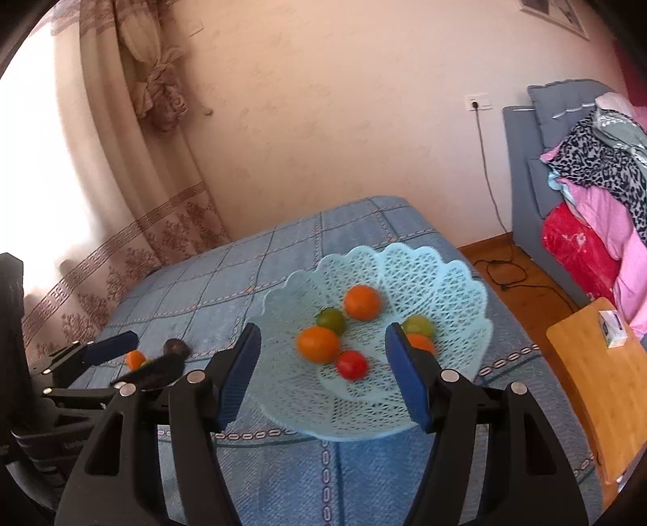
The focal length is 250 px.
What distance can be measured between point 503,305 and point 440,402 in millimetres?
210

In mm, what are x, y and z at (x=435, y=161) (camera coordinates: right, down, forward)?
(596, -539, 1112)

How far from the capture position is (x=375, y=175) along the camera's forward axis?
1.17 meters

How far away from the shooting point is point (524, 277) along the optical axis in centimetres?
103.8

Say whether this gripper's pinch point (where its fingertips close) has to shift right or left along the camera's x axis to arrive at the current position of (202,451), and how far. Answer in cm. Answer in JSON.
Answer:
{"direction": "left", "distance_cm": 3.1}

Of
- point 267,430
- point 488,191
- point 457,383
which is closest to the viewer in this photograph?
point 457,383

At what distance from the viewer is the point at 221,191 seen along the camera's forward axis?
3.999 feet

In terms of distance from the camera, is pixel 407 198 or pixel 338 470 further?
pixel 407 198

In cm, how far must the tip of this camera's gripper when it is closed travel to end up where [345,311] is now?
12.8

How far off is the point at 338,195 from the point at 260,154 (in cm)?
44.8

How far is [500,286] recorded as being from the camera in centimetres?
107.6

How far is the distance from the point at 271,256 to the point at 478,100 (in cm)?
133.5

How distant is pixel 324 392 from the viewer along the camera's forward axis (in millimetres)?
196

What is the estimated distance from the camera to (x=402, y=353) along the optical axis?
0.306ft

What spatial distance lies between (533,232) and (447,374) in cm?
153.6

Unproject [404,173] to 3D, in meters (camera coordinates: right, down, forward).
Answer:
(0.427, -0.468, 1.158)

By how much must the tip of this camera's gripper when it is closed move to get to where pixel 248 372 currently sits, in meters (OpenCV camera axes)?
(-0.032, 0.009, -0.032)

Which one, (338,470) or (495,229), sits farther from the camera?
(495,229)

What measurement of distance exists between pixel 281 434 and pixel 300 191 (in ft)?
3.83

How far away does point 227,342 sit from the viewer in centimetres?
31.5

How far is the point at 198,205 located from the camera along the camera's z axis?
1.18m

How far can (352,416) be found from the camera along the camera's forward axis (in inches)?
6.30

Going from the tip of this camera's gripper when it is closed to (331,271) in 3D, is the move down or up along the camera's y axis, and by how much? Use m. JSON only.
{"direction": "up", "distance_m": 0.030}

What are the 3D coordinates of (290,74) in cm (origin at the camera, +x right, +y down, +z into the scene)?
(-13.9, -90.2, 91.6)

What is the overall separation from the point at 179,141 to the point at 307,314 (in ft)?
4.03

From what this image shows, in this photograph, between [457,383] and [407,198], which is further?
[407,198]

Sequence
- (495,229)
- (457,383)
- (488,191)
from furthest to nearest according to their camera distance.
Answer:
(495,229) > (488,191) > (457,383)
